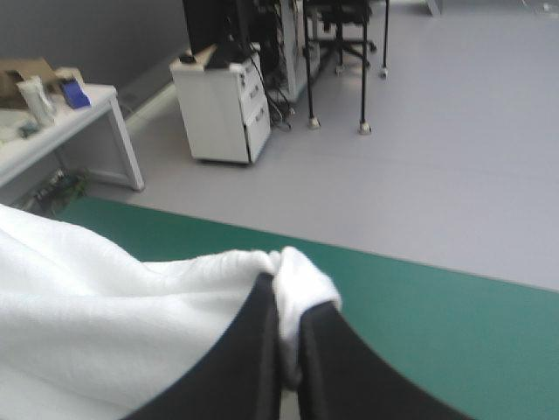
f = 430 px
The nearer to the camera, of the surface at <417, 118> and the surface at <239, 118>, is the surface at <239, 118>.
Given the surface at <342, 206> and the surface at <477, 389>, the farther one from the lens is the surface at <342, 206>.
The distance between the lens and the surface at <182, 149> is 9.1 ft.
